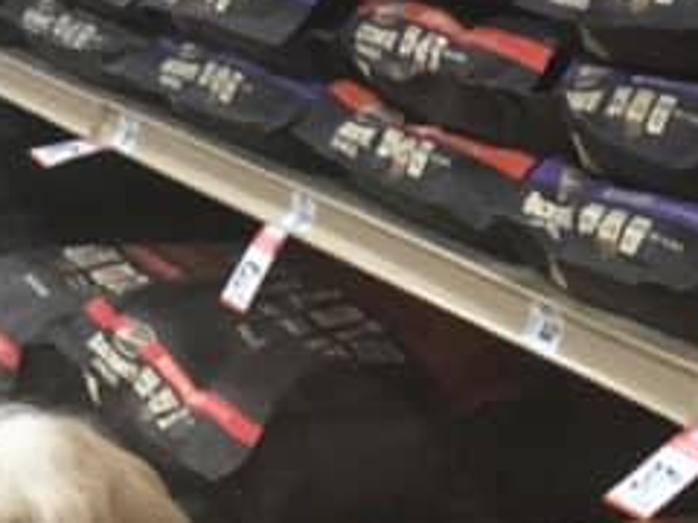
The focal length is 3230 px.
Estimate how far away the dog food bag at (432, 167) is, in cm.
296.5
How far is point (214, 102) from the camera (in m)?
3.38
